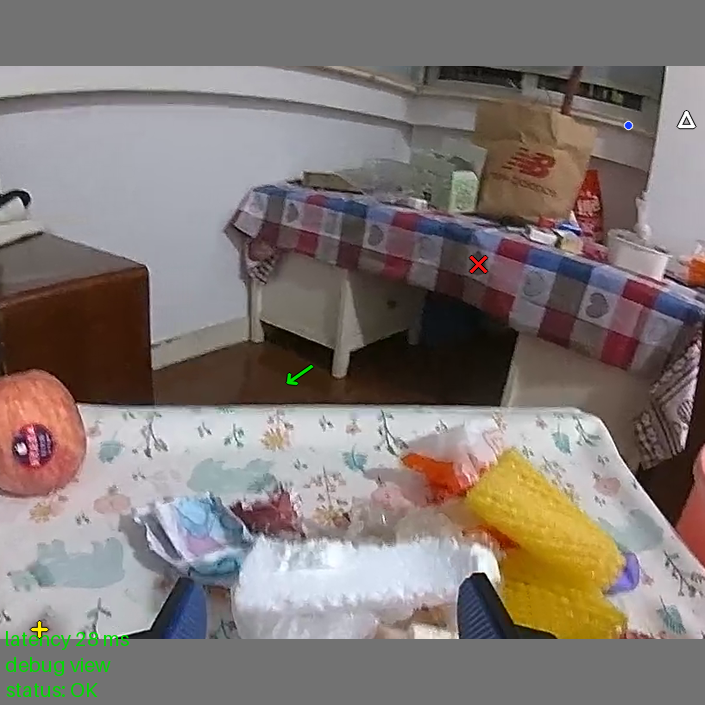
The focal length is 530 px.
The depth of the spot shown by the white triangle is 1.3 m.
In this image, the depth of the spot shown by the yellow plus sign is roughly 0.2 m.
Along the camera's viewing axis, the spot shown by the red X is 1.2 m out.
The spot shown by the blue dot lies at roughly 1.5 m from the camera.
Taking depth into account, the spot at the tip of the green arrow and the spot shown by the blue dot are 1.4 m apart.
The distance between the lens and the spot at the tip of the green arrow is 1.6 m.
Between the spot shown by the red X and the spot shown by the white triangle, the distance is 0.9 m.
